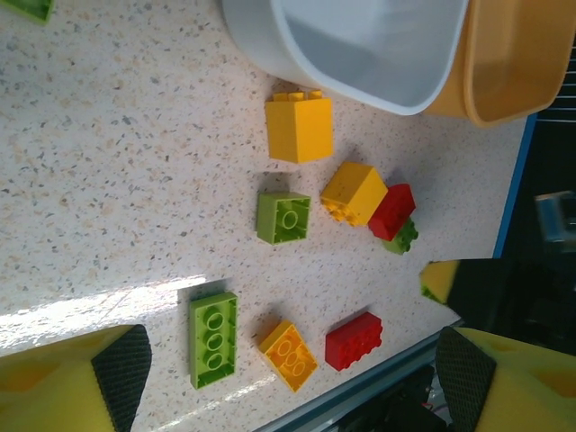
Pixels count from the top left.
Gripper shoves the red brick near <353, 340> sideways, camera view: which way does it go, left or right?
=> right
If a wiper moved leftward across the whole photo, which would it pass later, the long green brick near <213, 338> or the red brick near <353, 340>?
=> the long green brick
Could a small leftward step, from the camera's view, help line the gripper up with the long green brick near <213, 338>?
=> yes
